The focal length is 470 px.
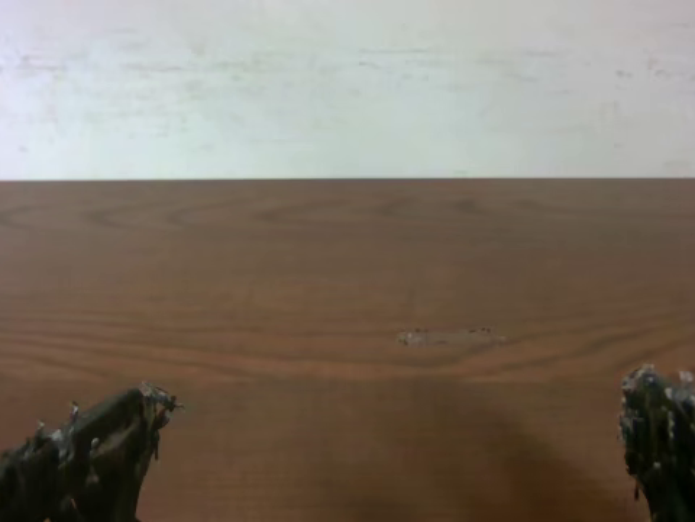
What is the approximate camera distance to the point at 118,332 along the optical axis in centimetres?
37.7

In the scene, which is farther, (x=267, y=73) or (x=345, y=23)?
(x=267, y=73)

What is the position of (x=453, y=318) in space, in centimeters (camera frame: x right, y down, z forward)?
(8.6, 4.6, 37.3)

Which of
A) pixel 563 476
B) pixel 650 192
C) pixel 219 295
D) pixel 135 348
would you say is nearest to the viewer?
pixel 563 476

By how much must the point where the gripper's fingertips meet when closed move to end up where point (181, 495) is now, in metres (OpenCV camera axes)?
(-0.096, 0.093, 0.166)

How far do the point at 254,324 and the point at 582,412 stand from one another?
24.6 cm

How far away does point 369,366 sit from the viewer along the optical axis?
1.097ft

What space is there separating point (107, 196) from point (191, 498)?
0.450 metres

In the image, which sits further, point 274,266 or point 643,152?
point 643,152

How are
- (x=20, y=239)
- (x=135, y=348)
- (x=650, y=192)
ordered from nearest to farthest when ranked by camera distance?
(x=135, y=348)
(x=20, y=239)
(x=650, y=192)

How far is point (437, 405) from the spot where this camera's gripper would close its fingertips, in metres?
0.221

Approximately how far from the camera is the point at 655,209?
1.686 ft

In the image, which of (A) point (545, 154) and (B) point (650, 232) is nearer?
(B) point (650, 232)

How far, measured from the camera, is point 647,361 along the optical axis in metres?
0.322

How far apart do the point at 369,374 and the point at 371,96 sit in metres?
0.361

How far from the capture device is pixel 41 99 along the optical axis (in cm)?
59.4

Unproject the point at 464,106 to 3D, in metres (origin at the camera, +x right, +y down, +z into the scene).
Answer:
(0.142, -0.186, 0.558)

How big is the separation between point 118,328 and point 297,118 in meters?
0.326

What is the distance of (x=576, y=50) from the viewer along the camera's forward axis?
516 mm

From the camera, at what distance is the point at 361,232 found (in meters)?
0.496

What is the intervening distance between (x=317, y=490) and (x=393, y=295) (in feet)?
0.599

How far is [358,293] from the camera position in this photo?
1.335ft

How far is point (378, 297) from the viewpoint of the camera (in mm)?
400

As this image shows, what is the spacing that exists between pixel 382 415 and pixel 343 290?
0.138m

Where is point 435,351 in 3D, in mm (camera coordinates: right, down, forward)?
(65, 66, 342)

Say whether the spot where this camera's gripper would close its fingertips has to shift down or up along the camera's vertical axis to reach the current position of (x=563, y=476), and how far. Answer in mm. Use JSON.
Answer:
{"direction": "down", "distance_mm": 86}

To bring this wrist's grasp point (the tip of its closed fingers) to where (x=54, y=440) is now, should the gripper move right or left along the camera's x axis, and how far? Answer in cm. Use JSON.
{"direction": "left", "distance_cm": 5.1}
